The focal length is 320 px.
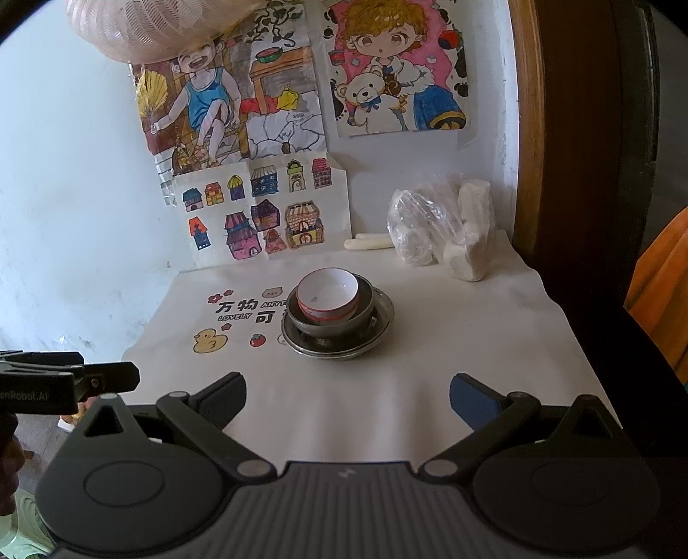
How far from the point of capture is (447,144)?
0.578 meters

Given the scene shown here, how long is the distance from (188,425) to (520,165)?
2.176ft

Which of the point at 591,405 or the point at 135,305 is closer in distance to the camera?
the point at 591,405

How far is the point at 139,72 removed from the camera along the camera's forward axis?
1.424 ft

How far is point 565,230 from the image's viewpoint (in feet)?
1.715

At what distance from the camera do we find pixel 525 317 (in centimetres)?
44.7

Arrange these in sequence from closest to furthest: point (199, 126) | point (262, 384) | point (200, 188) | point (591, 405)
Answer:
point (591, 405), point (262, 384), point (199, 126), point (200, 188)

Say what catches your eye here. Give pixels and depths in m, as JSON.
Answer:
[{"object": "shallow round steel plate", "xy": [385, 320], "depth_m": 0.449}, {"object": "white printed cloth", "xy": [430, 366], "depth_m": 0.410}, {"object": "grey steel bowl", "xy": [363, 308], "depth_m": 0.438}]

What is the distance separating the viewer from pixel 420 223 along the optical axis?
0.568 meters

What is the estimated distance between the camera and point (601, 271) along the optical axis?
563 mm

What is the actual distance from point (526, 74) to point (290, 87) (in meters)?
0.443

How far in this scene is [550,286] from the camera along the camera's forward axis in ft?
1.950

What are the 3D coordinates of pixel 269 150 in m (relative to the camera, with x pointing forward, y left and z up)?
(0.581, 0.158, 0.297)

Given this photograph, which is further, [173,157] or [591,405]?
[173,157]

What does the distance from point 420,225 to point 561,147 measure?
318 millimetres

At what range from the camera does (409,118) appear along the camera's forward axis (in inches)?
21.61

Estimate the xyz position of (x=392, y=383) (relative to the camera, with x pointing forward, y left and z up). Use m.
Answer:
(0.397, -0.058, -0.111)

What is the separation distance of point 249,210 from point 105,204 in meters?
0.410
